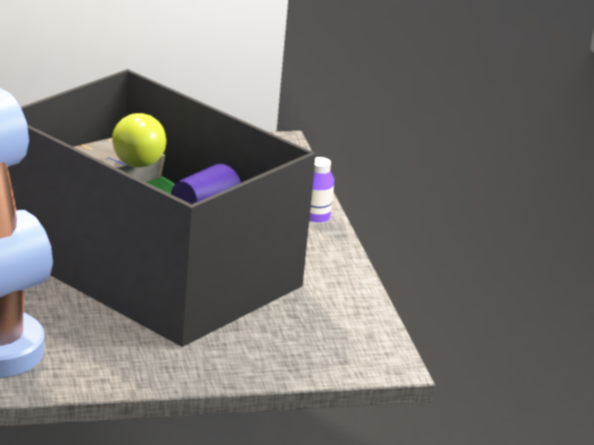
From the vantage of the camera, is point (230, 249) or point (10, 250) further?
point (230, 249)

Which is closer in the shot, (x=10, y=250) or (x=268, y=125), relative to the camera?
(x=10, y=250)

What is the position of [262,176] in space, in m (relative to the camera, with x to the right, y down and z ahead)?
(-0.048, -0.064, 2.752)

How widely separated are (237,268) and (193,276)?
0.307 feet

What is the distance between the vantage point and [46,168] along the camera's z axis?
2827 mm

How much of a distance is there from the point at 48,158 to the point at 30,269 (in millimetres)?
257

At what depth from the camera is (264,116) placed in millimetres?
3626

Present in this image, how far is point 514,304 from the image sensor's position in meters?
4.26

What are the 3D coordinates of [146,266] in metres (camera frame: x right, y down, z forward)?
(-0.209, 0.061, 2.751)

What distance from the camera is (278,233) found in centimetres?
283.4

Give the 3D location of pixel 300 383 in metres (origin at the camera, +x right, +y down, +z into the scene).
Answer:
(0.004, 0.219, 2.698)

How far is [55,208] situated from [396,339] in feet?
1.72

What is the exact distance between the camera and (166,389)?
104.54 inches

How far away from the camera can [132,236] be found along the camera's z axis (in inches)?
108.29

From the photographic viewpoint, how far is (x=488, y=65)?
5.42 m

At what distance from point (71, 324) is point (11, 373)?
6.41 inches

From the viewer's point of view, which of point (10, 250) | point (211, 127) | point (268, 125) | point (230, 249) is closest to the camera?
point (10, 250)

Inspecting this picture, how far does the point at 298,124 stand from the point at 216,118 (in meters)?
2.05

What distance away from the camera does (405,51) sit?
5.46 meters

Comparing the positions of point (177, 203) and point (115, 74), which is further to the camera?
point (115, 74)

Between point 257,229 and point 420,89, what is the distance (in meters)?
2.51

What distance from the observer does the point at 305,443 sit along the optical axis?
12.222 ft

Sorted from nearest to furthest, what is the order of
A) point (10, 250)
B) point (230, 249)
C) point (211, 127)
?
point (10, 250) < point (230, 249) < point (211, 127)
